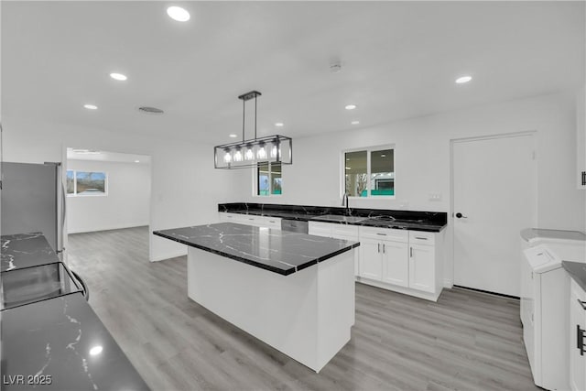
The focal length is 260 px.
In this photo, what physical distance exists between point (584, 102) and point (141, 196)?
35.2 feet

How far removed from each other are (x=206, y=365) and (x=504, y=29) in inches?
127

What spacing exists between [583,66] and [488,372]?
8.80ft

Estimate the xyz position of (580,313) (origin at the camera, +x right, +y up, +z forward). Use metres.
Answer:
(1.62, -0.66, 1.46)

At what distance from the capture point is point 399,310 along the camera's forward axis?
2967 millimetres

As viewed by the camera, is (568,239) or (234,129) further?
(234,129)

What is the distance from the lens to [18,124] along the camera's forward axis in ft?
11.9

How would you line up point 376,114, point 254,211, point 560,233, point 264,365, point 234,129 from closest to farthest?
point 264,365
point 560,233
point 376,114
point 234,129
point 254,211

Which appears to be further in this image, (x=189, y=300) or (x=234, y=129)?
(x=234, y=129)

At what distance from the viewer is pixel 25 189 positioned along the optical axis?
2.78 m

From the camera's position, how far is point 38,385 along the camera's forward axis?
1.95 ft

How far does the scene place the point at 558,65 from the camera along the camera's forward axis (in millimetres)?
2236

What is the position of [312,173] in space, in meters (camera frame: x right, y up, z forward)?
(0.38, 0.43, 5.04)

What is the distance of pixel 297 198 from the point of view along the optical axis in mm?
5301

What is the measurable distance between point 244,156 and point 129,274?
3.02 m

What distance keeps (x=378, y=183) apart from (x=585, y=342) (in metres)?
3.14

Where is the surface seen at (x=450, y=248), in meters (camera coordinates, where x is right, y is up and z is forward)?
(2.17, -0.73, 3.59)

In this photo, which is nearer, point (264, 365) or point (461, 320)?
point (264, 365)

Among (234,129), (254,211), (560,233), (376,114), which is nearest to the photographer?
(560,233)

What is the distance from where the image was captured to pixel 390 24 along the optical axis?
1.68 m

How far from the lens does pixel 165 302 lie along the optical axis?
3.16 metres

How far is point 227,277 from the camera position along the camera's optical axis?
105 inches

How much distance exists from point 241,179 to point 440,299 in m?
4.83
